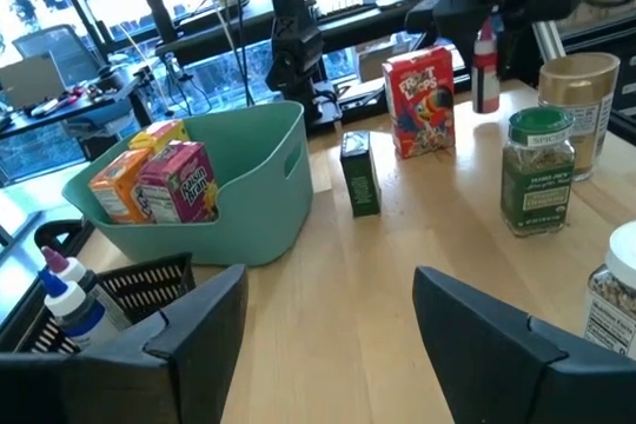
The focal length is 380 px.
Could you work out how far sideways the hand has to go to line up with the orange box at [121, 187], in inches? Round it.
Left by 8 inches
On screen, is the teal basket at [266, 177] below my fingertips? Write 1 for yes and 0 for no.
0
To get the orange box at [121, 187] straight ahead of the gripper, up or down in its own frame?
Down
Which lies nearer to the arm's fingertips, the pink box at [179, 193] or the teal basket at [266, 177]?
The teal basket
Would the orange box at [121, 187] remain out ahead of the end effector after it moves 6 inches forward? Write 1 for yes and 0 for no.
1
